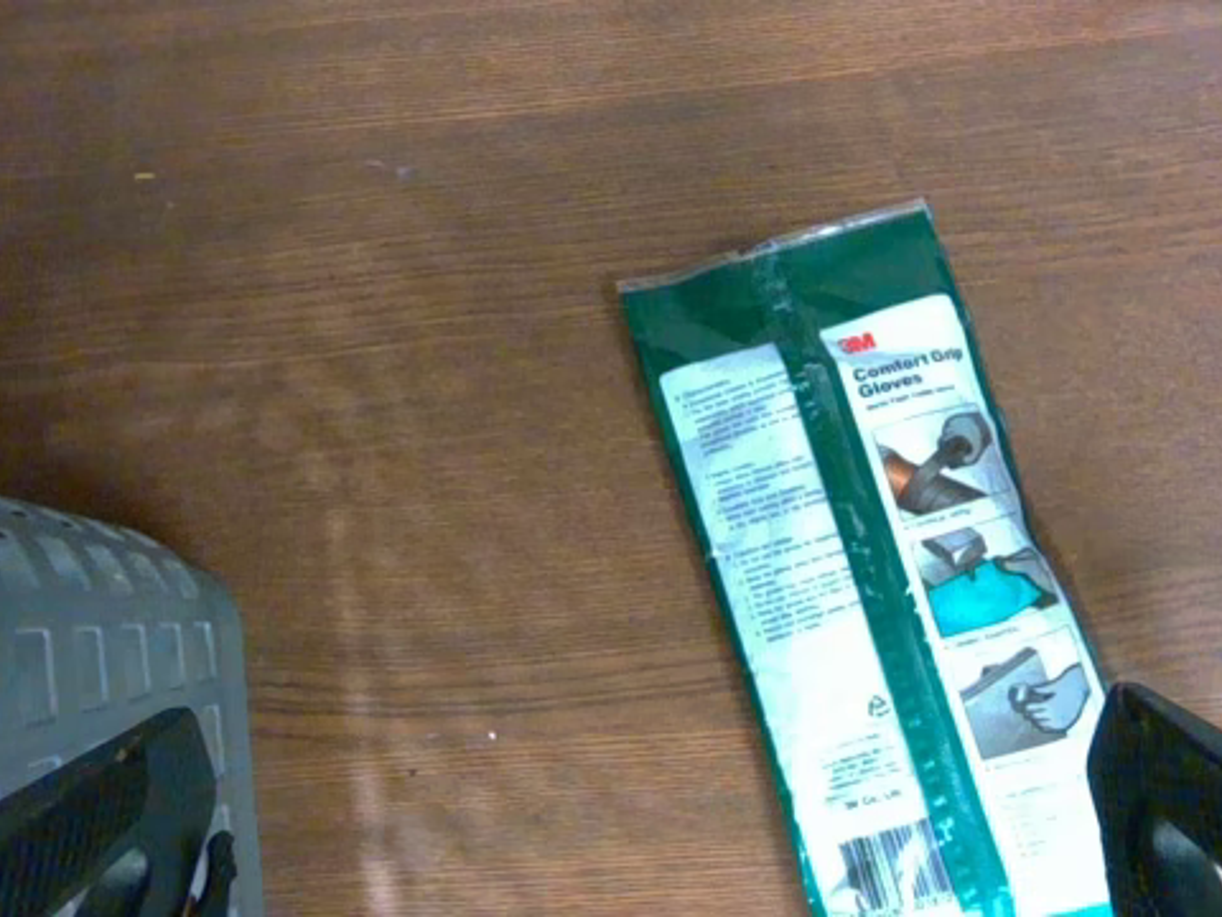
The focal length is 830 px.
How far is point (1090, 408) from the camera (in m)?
0.35
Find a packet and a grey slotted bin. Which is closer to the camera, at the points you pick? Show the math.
Packet: pixel (925, 689), depth ≈ 32.3 cm
Grey slotted bin: pixel (21, 625), depth ≈ 21.6 cm
Compare the depths: 21.6 < 32.3
Closer: grey slotted bin
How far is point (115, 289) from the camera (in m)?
0.39
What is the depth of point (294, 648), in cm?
35.8
